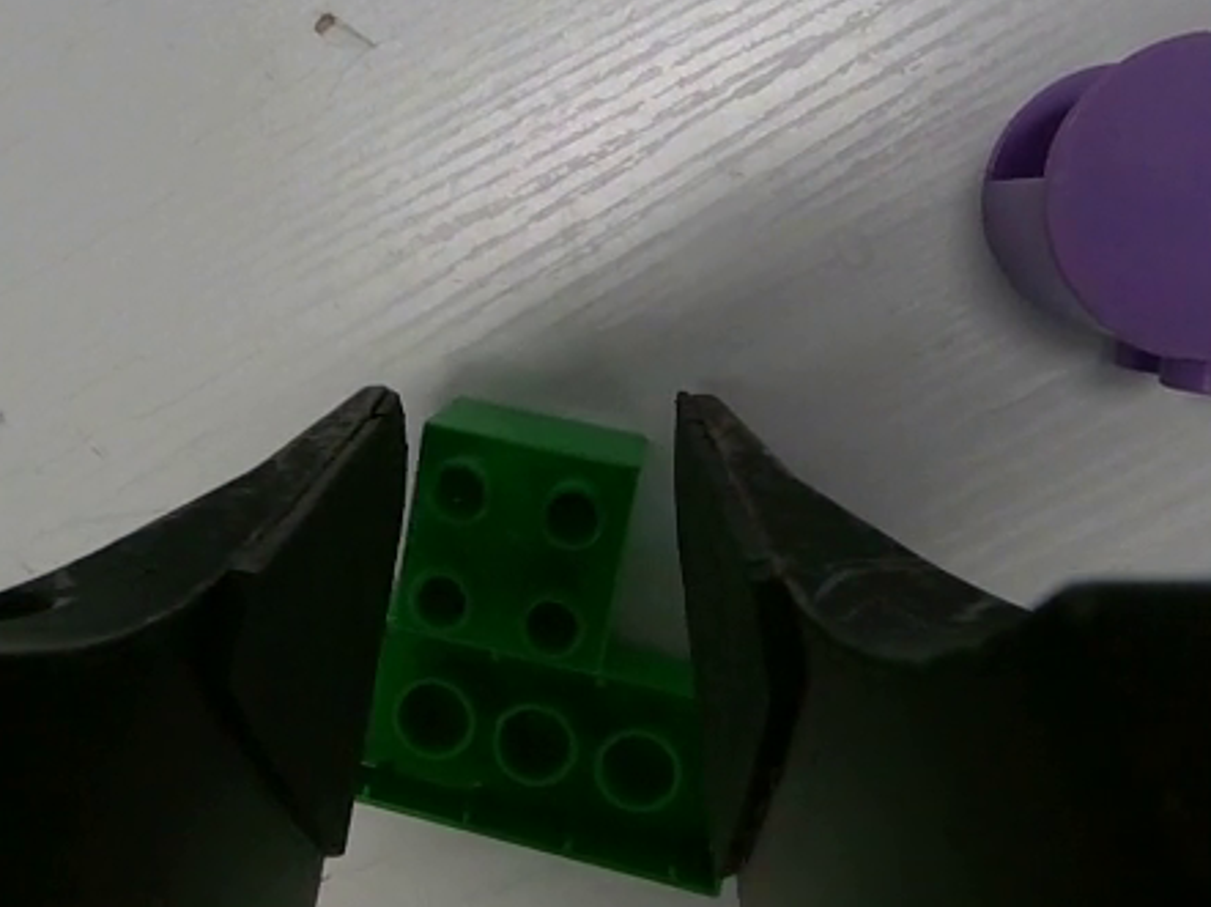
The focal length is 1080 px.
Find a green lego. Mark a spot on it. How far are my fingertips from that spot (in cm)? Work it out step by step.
Where the fingertips would meet: at (535, 416), depth ~ 14.9 cm
Green lego: at (524, 730), depth ~ 16.3 cm
Forward = object depth - fingertip depth = 16.3 - 14.9 = 1.4 cm
Right of the fingertips ~ -0.2 cm
Down from the fingertips ~ 4.9 cm
Distance = sqrt(forward**2 + right**2 + down**2) = sqrt(1.4**2 + (-0.2)**2 + 4.9**2) = 5.1 cm
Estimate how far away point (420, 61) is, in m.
0.168
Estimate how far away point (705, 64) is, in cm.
16.2
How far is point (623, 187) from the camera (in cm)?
16.5
